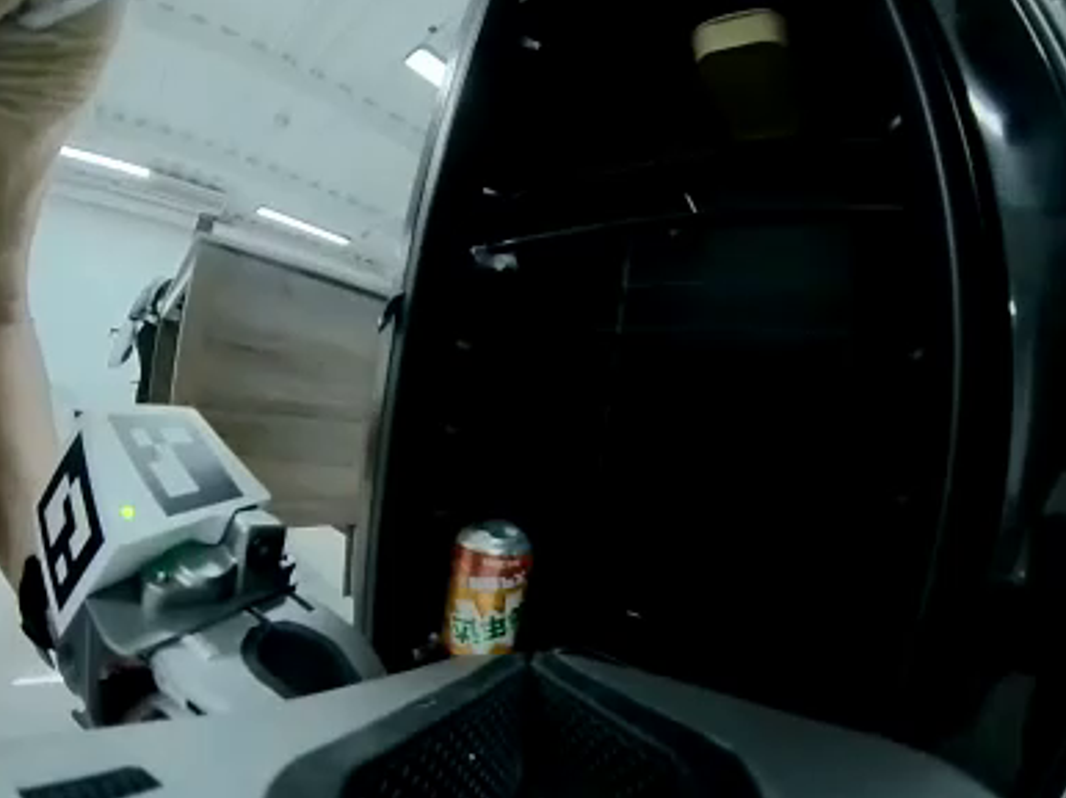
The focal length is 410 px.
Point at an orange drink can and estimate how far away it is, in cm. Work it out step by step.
Position in the image: (487, 589)
Opposite edges: (451, 585), (522, 595)
Apparent span = sqrt((522 - 451)^2 + (595 - 585)^2) = 72 px
Actual span ≈ 5.8 cm
Distance from the camera = focal length * actual span / apparent span = 410 * 5.8 / 72 = 33.0 cm
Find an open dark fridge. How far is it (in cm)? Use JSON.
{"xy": [760, 299], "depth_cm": 43.1}
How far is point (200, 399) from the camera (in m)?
0.68
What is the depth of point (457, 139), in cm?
31.7
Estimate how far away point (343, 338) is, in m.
0.93
